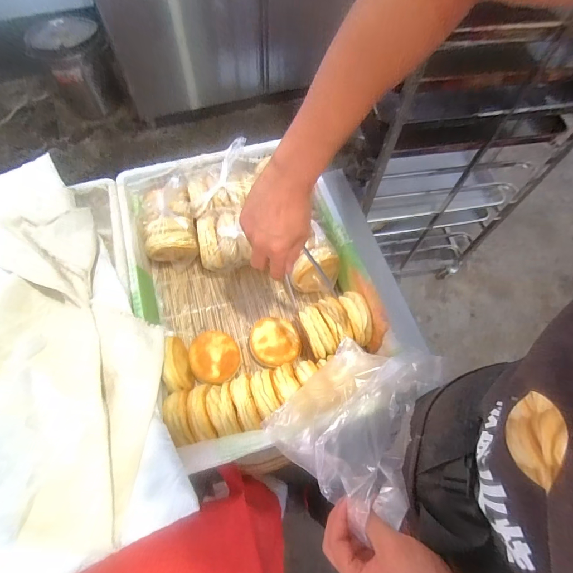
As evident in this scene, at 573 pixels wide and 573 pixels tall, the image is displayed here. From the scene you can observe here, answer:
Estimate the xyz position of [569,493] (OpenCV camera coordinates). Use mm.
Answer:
(174, 128, 200)

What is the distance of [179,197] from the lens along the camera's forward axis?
2.361 feet

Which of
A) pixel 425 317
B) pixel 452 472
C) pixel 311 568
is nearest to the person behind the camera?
pixel 452 472

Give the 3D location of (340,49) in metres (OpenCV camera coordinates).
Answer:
(0.050, -0.220, 0.338)

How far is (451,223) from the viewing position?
1.373m

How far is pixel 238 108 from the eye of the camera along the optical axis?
2.274 meters

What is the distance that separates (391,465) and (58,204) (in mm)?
702

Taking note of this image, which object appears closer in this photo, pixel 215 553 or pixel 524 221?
pixel 215 553

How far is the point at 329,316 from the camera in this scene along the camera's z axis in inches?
23.18

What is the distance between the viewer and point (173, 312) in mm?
684

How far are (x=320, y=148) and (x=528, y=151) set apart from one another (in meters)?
1.079

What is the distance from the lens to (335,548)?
333 millimetres

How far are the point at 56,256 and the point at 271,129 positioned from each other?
220.0cm

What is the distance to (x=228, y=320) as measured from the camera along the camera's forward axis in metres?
0.681

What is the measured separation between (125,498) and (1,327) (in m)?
0.350

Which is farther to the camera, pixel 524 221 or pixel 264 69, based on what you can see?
pixel 264 69

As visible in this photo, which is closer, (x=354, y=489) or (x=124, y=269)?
(x=354, y=489)

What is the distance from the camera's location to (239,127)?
2.385m

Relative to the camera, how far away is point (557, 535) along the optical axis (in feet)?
0.661

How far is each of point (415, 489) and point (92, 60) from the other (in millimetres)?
2425

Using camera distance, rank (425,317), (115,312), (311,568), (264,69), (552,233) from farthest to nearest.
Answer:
(264,69) → (552,233) → (425,317) → (311,568) → (115,312)

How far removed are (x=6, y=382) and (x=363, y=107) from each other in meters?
0.586

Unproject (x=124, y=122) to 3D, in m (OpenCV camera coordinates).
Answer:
(-0.998, -0.996, 2.134)
